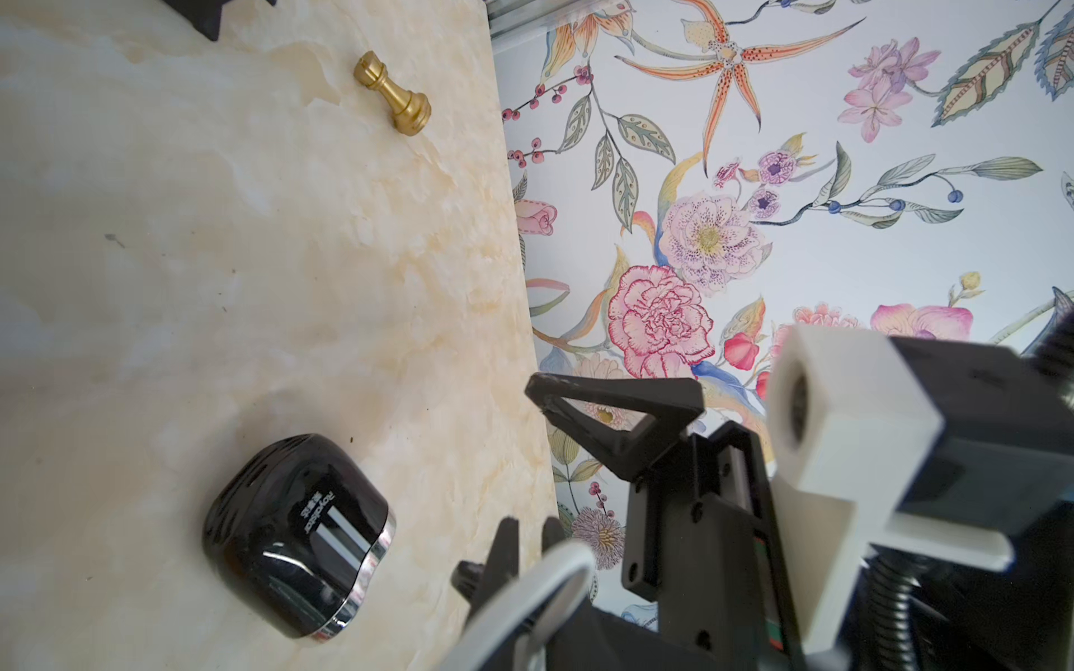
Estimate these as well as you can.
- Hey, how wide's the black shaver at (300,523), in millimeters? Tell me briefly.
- Width-wise, the black shaver at (300,523) comes in at 67 millimeters.
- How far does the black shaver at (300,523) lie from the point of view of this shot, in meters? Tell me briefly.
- The black shaver at (300,523) has a depth from the camera of 0.138 meters.
